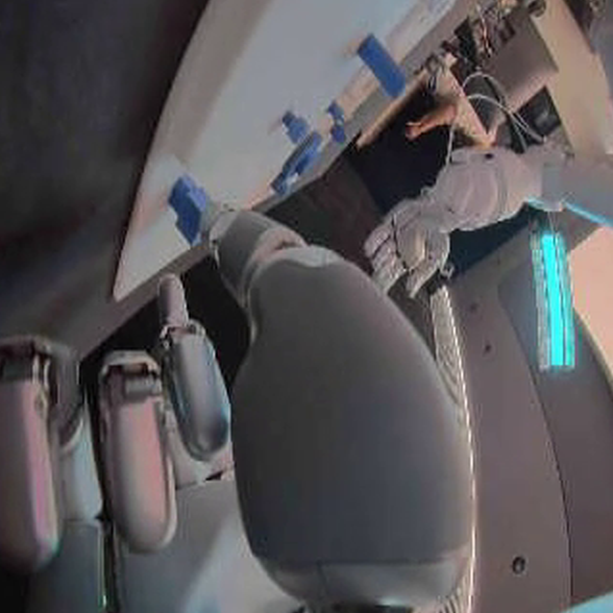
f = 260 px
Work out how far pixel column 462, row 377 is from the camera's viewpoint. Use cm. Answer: roughly 225.4 centimeters
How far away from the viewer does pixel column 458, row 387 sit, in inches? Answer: roughly 87.9 inches
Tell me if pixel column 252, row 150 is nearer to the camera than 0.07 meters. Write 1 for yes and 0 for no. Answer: 0
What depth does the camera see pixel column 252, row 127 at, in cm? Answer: roughly 13.2 centimeters
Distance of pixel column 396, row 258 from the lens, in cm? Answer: roughly 40.2 centimeters
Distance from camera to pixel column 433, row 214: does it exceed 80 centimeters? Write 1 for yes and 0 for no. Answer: 0
